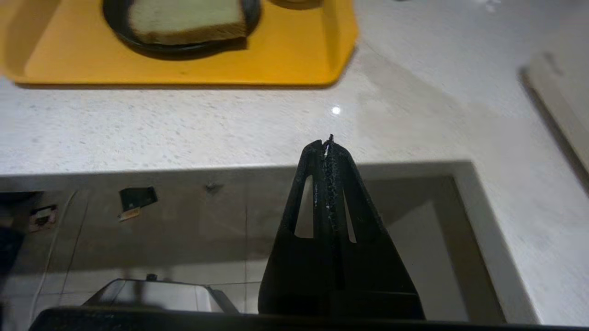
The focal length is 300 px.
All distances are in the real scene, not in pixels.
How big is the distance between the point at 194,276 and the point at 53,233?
0.512m

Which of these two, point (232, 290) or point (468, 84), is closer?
point (468, 84)

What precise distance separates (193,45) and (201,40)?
0.039 ft

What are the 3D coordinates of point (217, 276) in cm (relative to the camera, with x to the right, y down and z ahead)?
(-25.9, 36.2, 96.8)

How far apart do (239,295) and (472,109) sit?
85.5 cm

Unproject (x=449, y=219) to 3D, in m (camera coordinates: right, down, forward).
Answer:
(0.200, 0.070, 0.389)

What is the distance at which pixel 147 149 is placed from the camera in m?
0.295

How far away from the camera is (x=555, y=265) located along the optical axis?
0.274 meters

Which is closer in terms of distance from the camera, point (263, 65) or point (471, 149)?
point (471, 149)

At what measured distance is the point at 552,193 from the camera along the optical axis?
0.309 meters

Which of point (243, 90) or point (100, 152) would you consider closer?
point (100, 152)

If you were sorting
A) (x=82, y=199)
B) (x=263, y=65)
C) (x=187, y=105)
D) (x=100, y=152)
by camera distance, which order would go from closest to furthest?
(x=100, y=152) → (x=187, y=105) → (x=263, y=65) → (x=82, y=199)

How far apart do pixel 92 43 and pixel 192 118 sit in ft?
0.553

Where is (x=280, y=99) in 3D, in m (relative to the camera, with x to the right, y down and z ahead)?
(-0.019, -0.076, 0.337)

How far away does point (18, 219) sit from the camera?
1.018 metres

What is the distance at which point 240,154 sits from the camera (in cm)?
30.0

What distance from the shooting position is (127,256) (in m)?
0.981

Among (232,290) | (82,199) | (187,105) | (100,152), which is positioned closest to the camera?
(100,152)

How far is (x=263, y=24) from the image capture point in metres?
0.396

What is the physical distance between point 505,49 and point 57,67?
0.566 m

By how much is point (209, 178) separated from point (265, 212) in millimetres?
803

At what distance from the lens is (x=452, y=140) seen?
327 millimetres

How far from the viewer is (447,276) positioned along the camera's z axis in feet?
1.325
